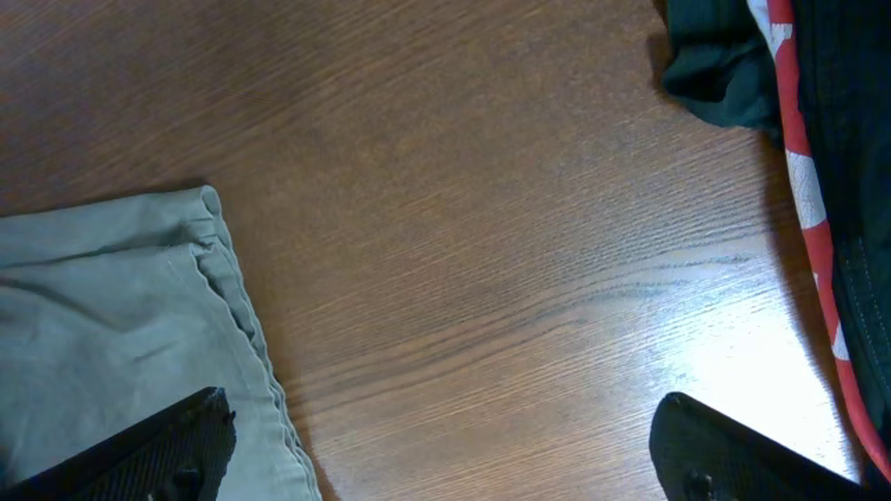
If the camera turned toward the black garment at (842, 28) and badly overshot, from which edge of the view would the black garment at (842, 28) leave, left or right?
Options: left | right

left

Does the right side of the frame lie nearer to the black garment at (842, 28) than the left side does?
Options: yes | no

yes

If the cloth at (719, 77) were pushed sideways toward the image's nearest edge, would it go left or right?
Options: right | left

right

